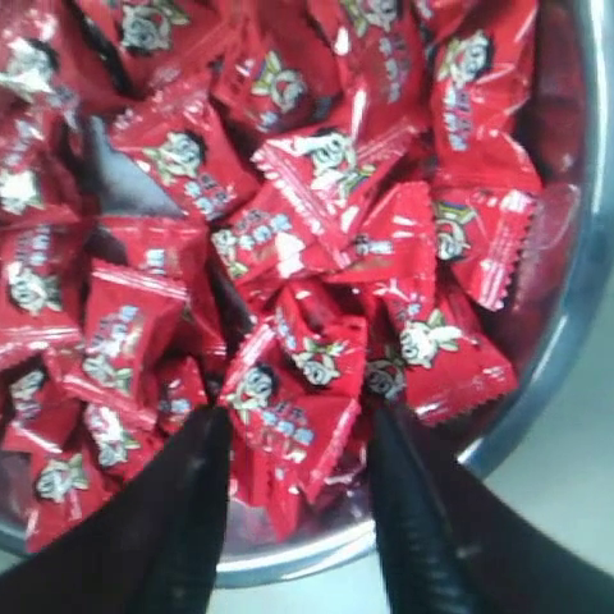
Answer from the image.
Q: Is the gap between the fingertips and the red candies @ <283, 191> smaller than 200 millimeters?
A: yes
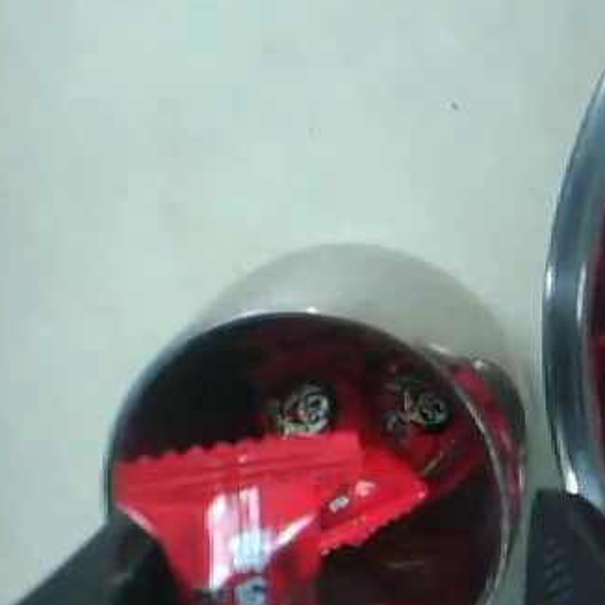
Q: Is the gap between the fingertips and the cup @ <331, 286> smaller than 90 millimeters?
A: yes
